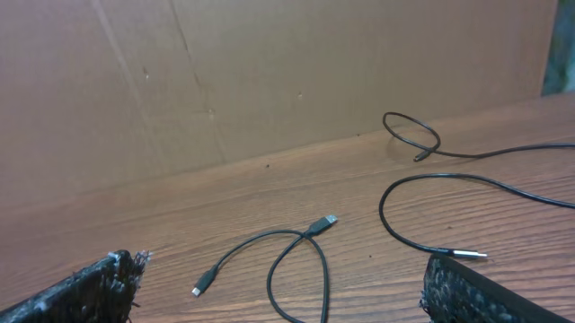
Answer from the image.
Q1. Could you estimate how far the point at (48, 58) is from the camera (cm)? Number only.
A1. 57.2

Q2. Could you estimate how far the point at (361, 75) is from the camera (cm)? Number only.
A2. 56.6

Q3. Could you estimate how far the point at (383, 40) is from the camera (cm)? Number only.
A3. 53.7

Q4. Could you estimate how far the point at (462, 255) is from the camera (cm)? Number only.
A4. 29.2

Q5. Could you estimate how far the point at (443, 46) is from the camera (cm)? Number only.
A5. 53.8

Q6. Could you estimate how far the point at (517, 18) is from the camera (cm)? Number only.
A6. 51.5

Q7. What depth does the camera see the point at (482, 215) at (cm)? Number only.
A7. 33.6

